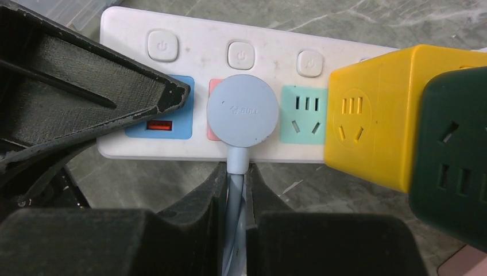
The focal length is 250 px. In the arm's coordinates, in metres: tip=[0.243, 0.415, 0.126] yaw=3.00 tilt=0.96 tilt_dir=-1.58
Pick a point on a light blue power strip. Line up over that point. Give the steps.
Light blue power strip: at (180, 117)
Where the gripper would land: (263, 163)
Error right in the image ≈ -0.026 m
Error up in the image ≈ 0.028 m
Image right, in the arm's axes = (cos(yaw), sin(yaw)) = (cos(3.00), sin(3.00)) = (-0.990, 0.141)
Image up, in the arm's axes = (-sin(yaw), cos(yaw)) = (-0.141, -0.990)
Move = error right × image right + error up × image up = -0.026 × (-0.990, 0.141) + 0.028 × (-0.141, -0.990) = (0.022, -0.031) m
Target = tip + move = (0.243, 0.415) + (0.022, -0.031) = (0.265, 0.384) m
Length of the move = √(0.022² + (-0.031)²) = 0.038 m
Lined up already (within 0.02 m)? 0.038 ≥ 0.02, so no
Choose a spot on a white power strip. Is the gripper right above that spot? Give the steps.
White power strip: at (205, 50)
Where the gripper would land: (263, 163)
Error right in the image ≈ -0.013 m
Error up in the image ≈ 0.063 m
Image right, in the arm's axes = (cos(yaw), sin(yaw)) = (cos(3.00), sin(3.00)) = (-0.990, 0.141)
Image up, in the arm's axes = (-sin(yaw), cos(yaw)) = (-0.141, -0.990)
Move = error right × image right + error up × image up = -0.013 × (-0.990, 0.141) + 0.063 × (-0.141, -0.990) = (0.004, -0.064) m
Target = tip + move = (0.243, 0.415) + (0.004, -0.064) = (0.247, 0.351) m
Length of the move = √(0.004² + (-0.064)²) = 0.064 m
Lined up (within 0.02 m)? 0.064 ≥ 0.02, so no
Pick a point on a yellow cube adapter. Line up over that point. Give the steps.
Yellow cube adapter: at (376, 87)
Where the gripper would land: (263, 163)
Error right in the image ≈ 0.069 m
Error up in the image ≈ 0.037 m
Image right, in the arm's axes = (cos(yaw), sin(yaw)) = (cos(3.00), sin(3.00)) = (-0.990, 0.141)
Image up, in the arm's axes = (-sin(yaw), cos(yaw)) = (-0.141, -0.990)
Move = error right × image right + error up × image up = 0.069 × (-0.990, 0.141) + 0.037 × (-0.141, -0.990) = (-0.074, -0.027) m
Target = tip + move = (0.243, 0.415) + (-0.074, -0.027) = (0.169, 0.388) m
Length of the move = √((-0.074)² + (-0.027)²) = 0.079 m
Lined up already (within 0.02 m)? 0.079 ≥ 0.02, so no
